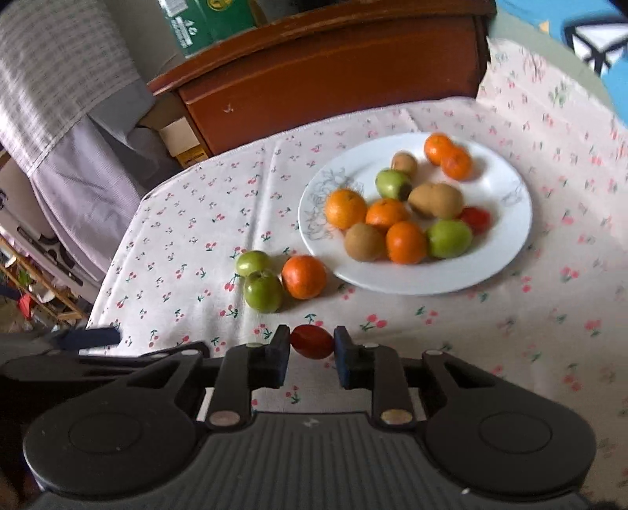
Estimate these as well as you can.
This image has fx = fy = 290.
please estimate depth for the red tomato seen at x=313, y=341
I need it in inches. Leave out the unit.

5.3

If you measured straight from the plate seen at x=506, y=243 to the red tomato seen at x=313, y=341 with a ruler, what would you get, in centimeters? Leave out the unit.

15.5

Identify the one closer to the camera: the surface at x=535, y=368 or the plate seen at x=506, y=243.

surface at x=535, y=368

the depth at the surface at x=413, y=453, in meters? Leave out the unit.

0.045

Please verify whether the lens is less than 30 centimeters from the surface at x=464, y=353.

Yep

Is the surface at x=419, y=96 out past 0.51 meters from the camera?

Nope

